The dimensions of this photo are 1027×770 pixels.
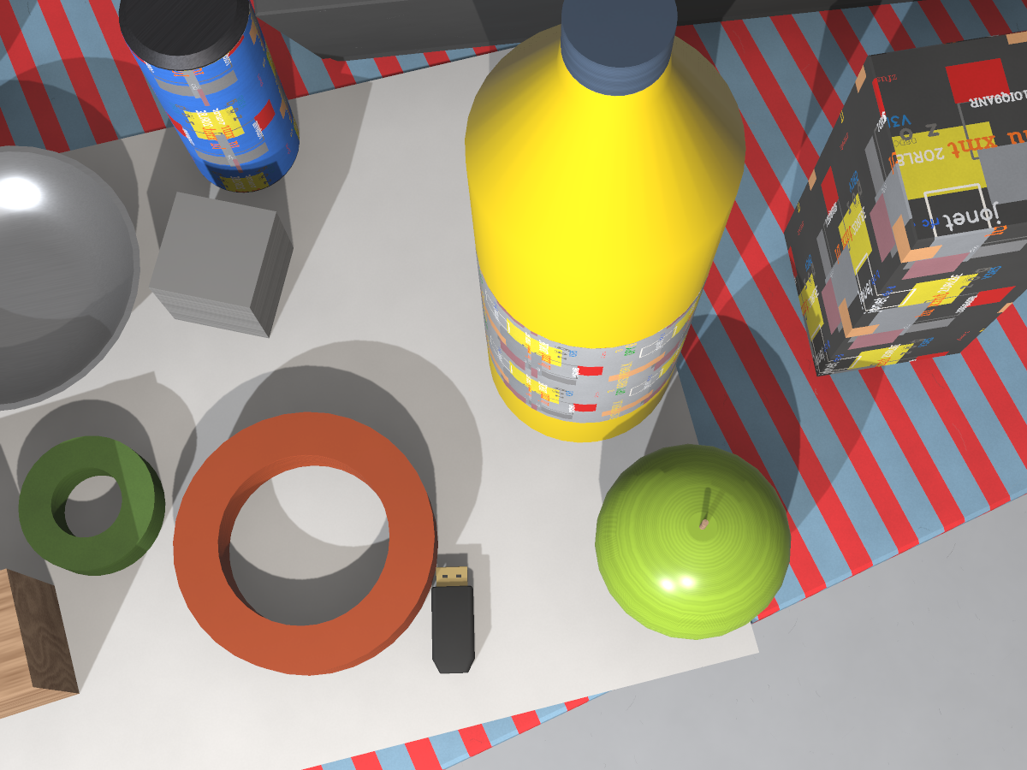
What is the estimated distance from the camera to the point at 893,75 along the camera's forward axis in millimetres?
502

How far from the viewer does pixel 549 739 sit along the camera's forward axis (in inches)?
55.11

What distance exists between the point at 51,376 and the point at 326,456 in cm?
13.8

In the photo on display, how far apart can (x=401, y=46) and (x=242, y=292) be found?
148mm

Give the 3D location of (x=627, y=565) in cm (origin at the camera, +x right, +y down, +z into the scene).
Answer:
(4.7, 7.4, 57.2)

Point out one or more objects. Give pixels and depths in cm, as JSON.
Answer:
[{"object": "plug", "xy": [453, 621], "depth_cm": 62.0}, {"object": "box", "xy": [917, 206], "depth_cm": 48.9}]

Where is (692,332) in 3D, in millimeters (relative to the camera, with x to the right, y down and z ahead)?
(85, -25, 665)

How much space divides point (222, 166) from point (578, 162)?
30.0 centimetres

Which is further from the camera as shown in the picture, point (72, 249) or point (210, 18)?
point (72, 249)

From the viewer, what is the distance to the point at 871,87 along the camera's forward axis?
507 mm

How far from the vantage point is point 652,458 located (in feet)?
1.935

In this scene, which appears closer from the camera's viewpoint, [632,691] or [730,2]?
[730,2]

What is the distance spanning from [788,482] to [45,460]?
0.340 metres

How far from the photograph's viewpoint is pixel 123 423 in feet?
2.152

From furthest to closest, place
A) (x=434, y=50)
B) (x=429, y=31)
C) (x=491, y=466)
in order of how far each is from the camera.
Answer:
(x=434, y=50)
(x=491, y=466)
(x=429, y=31)

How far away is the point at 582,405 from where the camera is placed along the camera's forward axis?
1.909 feet

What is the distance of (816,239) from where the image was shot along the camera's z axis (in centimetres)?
61.7

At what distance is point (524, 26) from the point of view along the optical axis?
630 millimetres
